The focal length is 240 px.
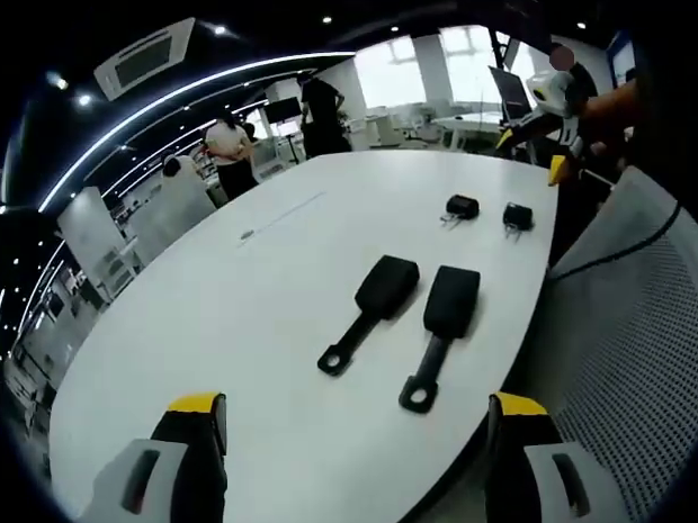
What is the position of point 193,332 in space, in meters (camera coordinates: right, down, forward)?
(-0.259, 0.111, 0.320)

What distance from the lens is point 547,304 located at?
0.214 metres

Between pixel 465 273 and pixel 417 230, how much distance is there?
15.7cm

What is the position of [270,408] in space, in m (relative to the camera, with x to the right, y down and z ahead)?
(-0.080, 0.146, 0.197)

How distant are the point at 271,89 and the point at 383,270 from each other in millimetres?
5645

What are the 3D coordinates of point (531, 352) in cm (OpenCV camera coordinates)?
(18.9, 9.0, 17.9)

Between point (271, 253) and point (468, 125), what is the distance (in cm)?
208.7

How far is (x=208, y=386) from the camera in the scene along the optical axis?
232 millimetres

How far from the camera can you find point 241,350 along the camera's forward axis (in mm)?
268

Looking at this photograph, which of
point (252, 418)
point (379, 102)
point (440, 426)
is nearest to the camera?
point (440, 426)

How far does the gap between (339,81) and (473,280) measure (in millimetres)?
4934

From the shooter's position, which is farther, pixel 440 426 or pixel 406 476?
pixel 440 426

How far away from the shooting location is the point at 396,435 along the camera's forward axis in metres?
0.153

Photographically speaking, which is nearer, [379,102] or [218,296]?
[218,296]

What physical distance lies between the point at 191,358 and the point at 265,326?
0.135 m

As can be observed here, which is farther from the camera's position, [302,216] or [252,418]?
[302,216]

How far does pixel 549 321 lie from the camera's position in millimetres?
194

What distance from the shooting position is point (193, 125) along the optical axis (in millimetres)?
3807

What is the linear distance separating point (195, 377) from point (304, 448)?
0.190 meters

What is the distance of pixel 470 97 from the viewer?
274.8 cm

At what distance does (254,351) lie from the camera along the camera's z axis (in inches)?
10.29

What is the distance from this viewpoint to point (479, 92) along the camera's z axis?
8.553 ft

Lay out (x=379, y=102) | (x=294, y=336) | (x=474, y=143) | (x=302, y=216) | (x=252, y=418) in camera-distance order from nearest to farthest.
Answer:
(x=252, y=418) → (x=294, y=336) → (x=302, y=216) → (x=474, y=143) → (x=379, y=102)
